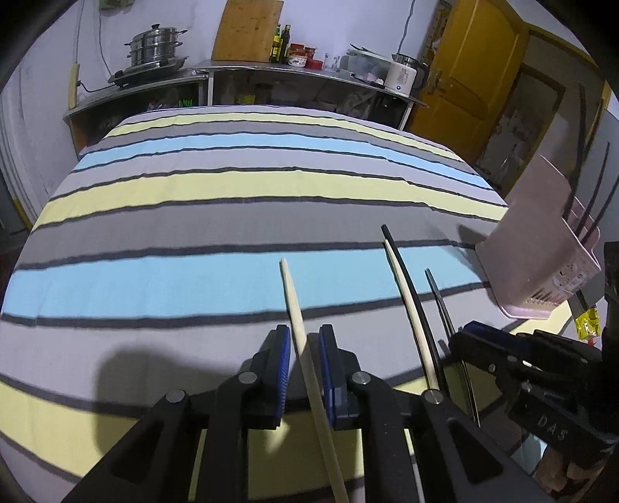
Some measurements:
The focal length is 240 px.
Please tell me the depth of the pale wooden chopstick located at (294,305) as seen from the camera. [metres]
about 0.139 metres
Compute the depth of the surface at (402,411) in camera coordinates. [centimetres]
about 6.2 centimetres
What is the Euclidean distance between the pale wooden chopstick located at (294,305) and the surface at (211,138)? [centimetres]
about 24.2 centimetres
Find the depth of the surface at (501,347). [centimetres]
about 10.0 centimetres
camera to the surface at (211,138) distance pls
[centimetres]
about 24.8 centimetres
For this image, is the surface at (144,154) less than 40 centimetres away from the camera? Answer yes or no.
yes
